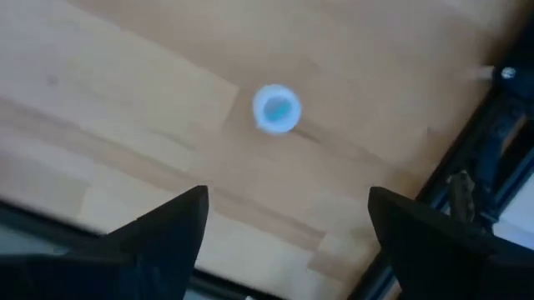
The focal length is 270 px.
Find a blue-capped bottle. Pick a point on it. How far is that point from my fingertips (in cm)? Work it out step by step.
Where the fingertips would meet: at (292, 194), depth ≈ 10.9 cm
Blue-capped bottle: at (277, 108), depth ≈ 18.2 cm
Ahead = object depth - fingertip depth = 18.2 - 10.9 = 7.3 cm
Right of the fingertips ≈ -0.3 cm
Down from the fingertips ≈ -4.5 cm
Straight-line distance = sqrt(ahead^2 + right^2 + down^2) = sqrt(7.3^2 + (-0.3)^2 + (-4.5)^2) = 8.6 cm
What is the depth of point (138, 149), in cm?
24.4
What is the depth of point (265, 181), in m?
0.261
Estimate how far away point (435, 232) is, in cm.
7.0
